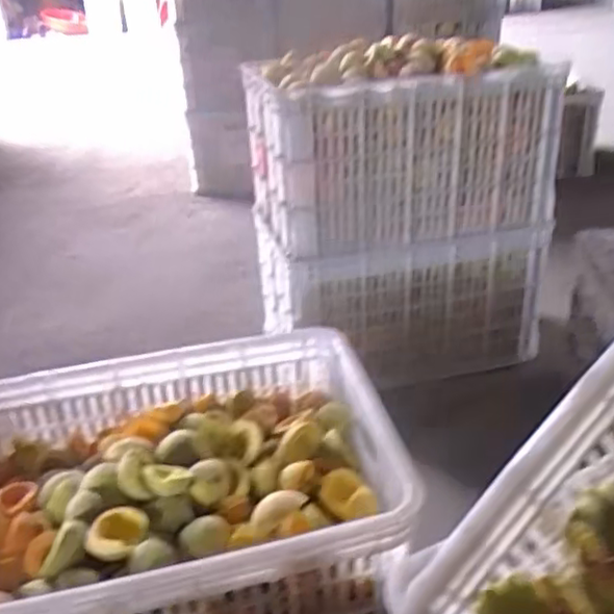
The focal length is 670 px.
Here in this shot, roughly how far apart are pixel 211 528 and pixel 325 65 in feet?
2.66

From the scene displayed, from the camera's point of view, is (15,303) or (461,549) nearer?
(461,549)

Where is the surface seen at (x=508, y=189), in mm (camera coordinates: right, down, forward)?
(370, -215, 1231)

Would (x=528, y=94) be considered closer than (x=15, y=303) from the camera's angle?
Yes

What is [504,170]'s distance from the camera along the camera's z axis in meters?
1.20

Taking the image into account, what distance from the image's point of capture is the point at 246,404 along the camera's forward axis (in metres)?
0.92

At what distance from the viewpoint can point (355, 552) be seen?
2.041ft

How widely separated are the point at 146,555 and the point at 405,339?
80.4 centimetres

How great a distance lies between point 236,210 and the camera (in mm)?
2470

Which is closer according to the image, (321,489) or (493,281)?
(321,489)

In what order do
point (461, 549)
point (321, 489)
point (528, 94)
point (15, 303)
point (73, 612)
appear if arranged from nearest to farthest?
point (461, 549) → point (73, 612) → point (321, 489) → point (528, 94) → point (15, 303)

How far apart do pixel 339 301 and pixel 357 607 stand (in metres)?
0.65

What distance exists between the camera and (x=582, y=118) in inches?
98.94

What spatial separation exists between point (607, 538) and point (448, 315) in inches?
34.29

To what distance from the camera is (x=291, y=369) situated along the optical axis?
94.1cm

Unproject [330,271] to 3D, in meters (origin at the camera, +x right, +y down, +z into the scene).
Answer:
(0.042, -0.064, 1.201)

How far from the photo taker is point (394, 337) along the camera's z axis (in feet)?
4.36

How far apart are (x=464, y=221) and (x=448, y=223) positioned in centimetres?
3.5

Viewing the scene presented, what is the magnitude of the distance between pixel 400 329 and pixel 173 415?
0.62 m

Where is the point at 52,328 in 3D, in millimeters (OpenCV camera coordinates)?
(-758, 63, 1998)

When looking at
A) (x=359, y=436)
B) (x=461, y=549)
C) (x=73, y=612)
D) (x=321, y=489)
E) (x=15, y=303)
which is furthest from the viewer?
(x=15, y=303)

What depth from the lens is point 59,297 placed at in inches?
83.44

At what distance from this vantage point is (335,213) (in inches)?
47.64
